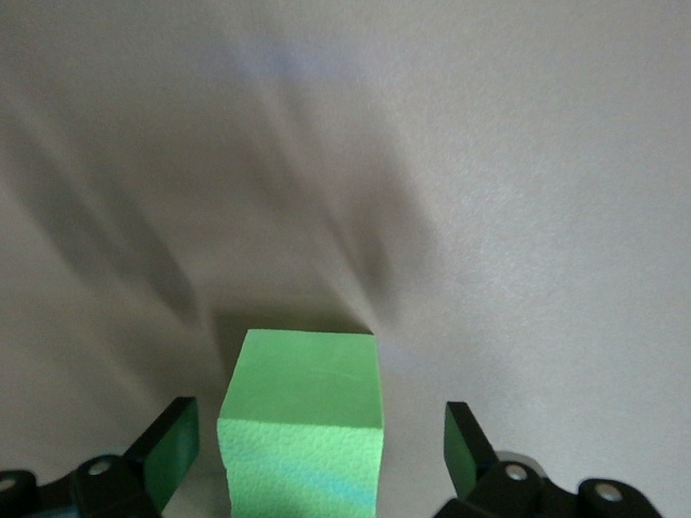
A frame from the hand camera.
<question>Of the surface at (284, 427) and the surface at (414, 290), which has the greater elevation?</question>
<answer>surface at (284, 427)</answer>
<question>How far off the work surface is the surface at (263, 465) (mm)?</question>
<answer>63</answer>
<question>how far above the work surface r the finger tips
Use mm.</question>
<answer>41</answer>
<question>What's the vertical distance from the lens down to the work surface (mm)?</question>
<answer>166</answer>
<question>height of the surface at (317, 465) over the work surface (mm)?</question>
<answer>63</answer>
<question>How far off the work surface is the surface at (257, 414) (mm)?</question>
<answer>59</answer>
